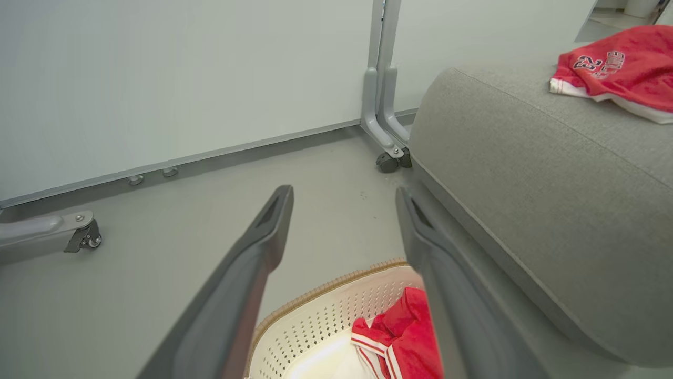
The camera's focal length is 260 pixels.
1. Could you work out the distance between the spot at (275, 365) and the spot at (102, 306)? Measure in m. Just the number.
0.371
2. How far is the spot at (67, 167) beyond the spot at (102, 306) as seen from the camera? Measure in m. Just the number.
0.091
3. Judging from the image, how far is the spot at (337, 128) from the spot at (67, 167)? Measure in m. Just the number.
0.674
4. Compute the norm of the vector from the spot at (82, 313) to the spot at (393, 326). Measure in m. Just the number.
0.562
